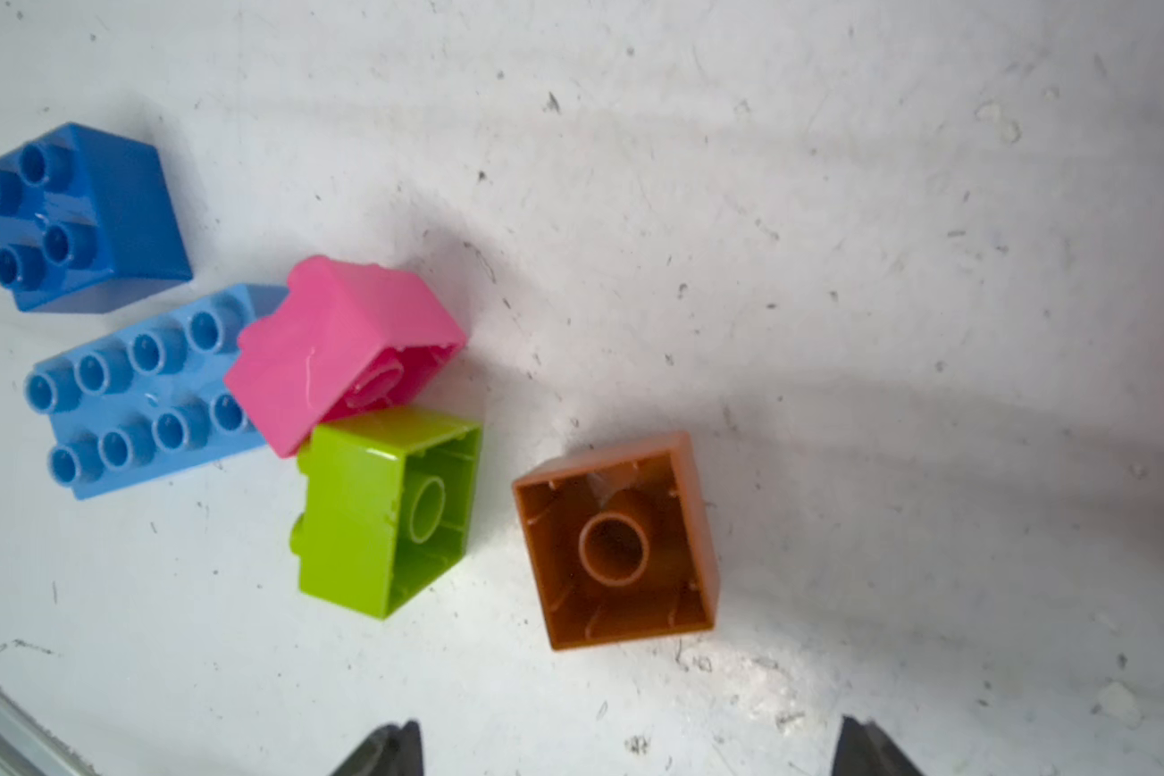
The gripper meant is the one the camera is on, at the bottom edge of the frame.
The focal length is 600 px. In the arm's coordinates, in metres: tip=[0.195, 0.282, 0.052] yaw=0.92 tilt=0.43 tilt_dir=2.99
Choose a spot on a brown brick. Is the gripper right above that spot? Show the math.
Brown brick: pixel (615, 540)
Spot straight below the gripper: (669, 645)
Offset right in the image ≈ -0.009 m
Offset up in the image ≈ 0.026 m
Image right, in the arm's axes = (cos(yaw), sin(yaw)) = (cos(0.92), sin(0.92)) = (0.606, 0.796)
Image up, in the arm's axes = (-sin(yaw), cos(yaw)) = (-0.796, 0.606)
Move = offset right * image right + offset up * image up = -0.009 * (0.606, 0.796) + 0.026 * (-0.796, 0.606) = (-0.026, 0.009) m
New position = tip + move = (0.195, 0.282) + (-0.026, 0.009) = (0.169, 0.291) m
Length of the move = sqrt((-0.026)^2 + 0.009^2) = 0.028 m
Lined up (within 0.02 m)? 0.028 >= 0.02, so no
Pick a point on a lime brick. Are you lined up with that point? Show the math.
Lime brick: pixel (388, 512)
Spot straight below the gripper: (669, 645)
Offset right in the image ≈ -0.047 m
Offset up in the image ≈ 0.032 m
Image right, in the arm's axes = (cos(yaw), sin(yaw)) = (cos(0.92), sin(0.92)) = (0.606, 0.796)
Image up, in the arm's axes = (-sin(yaw), cos(yaw)) = (-0.796, 0.606)
Move = offset right * image right + offset up * image up = -0.047 * (0.606, 0.796) + 0.032 * (-0.796, 0.606) = (-0.054, -0.018) m
New position = tip + move = (0.195, 0.282) + (-0.054, -0.018) = (0.141, 0.264) m
Length of the move = sqrt((-0.054)^2 + (-0.018)^2) = 0.057 m
Lined up (within 0.02 m)? 0.057 >= 0.02, so no
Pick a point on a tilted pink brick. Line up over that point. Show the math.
Tilted pink brick: pixel (342, 350)
Spot straight below the gripper: (669, 645)
Offset right in the image ≈ -0.055 m
Offset up in the image ≈ 0.059 m
Image right, in the arm's axes = (cos(yaw), sin(yaw)) = (cos(0.92), sin(0.92)) = (0.606, 0.796)
Image up, in the arm's axes = (-sin(yaw), cos(yaw)) = (-0.796, 0.606)
Move = offset right * image right + offset up * image up = -0.055 * (0.606, 0.796) + 0.059 * (-0.796, 0.606) = (-0.080, -0.008) m
New position = tip + move = (0.195, 0.282) + (-0.080, -0.008) = (0.115, 0.274) m
Length of the move = sqrt((-0.080)^2 + (-0.008)^2) = 0.080 m
Lined up to begin with (within 0.02 m)? 0.080 >= 0.02, so no
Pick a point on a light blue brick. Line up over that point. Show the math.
Light blue brick: pixel (141, 396)
Spot straight below the gripper: (669, 645)
Offset right in the image ≈ -0.115 m
Offset up in the image ≈ 0.049 m
Image right, in the arm's axes = (cos(yaw), sin(yaw)) = (cos(0.92), sin(0.92)) = (0.606, 0.796)
Image up, in the arm's axes = (-sin(yaw), cos(yaw)) = (-0.796, 0.606)
Move = offset right * image right + offset up * image up = -0.115 * (0.606, 0.796) + 0.049 * (-0.796, 0.606) = (-0.109, -0.062) m
New position = tip + move = (0.195, 0.282) + (-0.109, -0.062) = (0.086, 0.220) m
Length of the move = sqrt((-0.109)^2 + (-0.062)^2) = 0.125 m
Lined up to begin with (within 0.02 m)? 0.125 >= 0.02, so no
